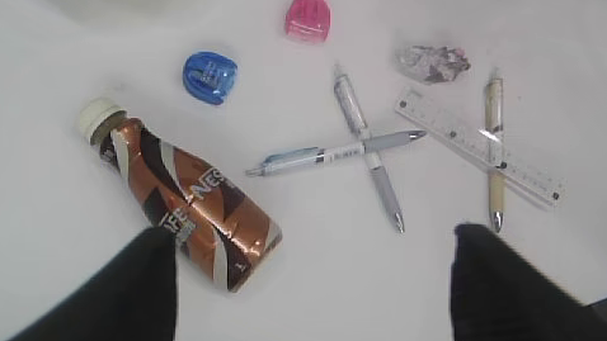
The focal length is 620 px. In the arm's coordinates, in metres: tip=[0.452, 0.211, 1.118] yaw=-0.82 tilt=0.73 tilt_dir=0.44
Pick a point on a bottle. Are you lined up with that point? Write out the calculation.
Bottle: at (222, 231)
Where the gripper would land if it went straight down: (175, 298)
Error right in the image ~ 0.023 m
Error up in the image ~ 0.041 m
Image right, in the arm's axes = (cos(yaw), sin(yaw)) = (cos(-0.82), sin(-0.82)) = (0.682, -0.731)
Image up, in the arm's axes = (-sin(yaw), cos(yaw)) = (0.731, 0.682)
Move = error right * image right + error up * image up = 0.023 * (0.682, -0.731) + 0.041 * (0.731, 0.682) = (0.046, 0.011) m
Goal = tip + move = (0.452, 0.211) + (0.046, 0.011) = (0.498, 0.222) m
Distance to move = sqrt(0.046**2 + 0.011**2) = 0.047 m
Lined up (within 0.02 m)? 0.047 >= 0.02, so no
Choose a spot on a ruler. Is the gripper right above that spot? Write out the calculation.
Ruler: at (469, 140)
Where the gripper would land if it went straight down: (175, 298)
Error right in the image ~ 0.241 m
Error up in the image ~ 0.135 m
Image right, in the arm's axes = (cos(yaw), sin(yaw)) = (cos(-0.82), sin(-0.82)) = (0.682, -0.731)
Image up, in the arm's axes = (-sin(yaw), cos(yaw)) = (0.731, 0.682)
Move = error right * image right + error up * image up = 0.241 * (0.682, -0.731) + 0.135 * (0.731, 0.682) = (0.263, -0.084) m
Goal = tip + move = (0.452, 0.211) + (0.263, -0.084) = (0.715, 0.127) m
Distance to move = sqrt(0.263**2 + (-0.084)**2) = 0.276 m
Lined up (within 0.02 m)? 0.276 >= 0.02, so no
